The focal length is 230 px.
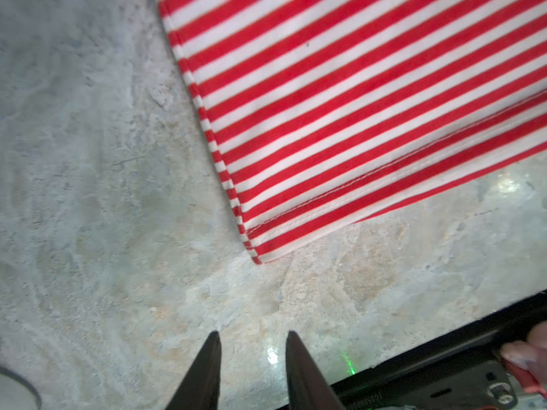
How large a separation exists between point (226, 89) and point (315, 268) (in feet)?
0.341

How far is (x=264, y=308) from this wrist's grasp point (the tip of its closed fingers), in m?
0.060

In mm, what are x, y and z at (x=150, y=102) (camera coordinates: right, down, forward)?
(-56, -43, 99)

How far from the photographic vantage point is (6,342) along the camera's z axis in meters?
0.144

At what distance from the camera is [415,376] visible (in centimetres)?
18.3

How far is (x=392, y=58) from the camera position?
4.06 inches

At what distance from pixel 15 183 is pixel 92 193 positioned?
0.127ft

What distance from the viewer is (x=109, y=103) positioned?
0.098m

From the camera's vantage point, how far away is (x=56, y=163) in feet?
0.343

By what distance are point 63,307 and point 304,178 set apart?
171mm

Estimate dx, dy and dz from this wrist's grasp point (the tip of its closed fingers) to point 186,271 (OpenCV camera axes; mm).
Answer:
(-44, -15, 43)

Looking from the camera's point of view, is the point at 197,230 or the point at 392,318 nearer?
the point at 197,230

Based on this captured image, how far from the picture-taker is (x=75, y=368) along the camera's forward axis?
16.0 cm

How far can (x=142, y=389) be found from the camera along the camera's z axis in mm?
174

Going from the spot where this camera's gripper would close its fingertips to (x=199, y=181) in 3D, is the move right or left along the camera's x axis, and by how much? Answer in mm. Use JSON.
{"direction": "left", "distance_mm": 29}

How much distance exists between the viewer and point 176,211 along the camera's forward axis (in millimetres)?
120

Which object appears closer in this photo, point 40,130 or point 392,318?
point 40,130

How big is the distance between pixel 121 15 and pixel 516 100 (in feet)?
0.566

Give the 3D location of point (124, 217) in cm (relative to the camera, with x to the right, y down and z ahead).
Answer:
(-8.2, 0.7, 11.8)

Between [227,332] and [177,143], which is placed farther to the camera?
[227,332]

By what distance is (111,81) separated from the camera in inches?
3.73

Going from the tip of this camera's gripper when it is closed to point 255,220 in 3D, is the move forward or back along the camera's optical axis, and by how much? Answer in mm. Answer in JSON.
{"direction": "forward", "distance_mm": 31}

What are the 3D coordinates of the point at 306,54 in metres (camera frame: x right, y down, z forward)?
(0.013, -0.059, 0.099)

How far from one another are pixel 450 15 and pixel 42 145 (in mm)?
185

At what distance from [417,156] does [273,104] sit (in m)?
0.074
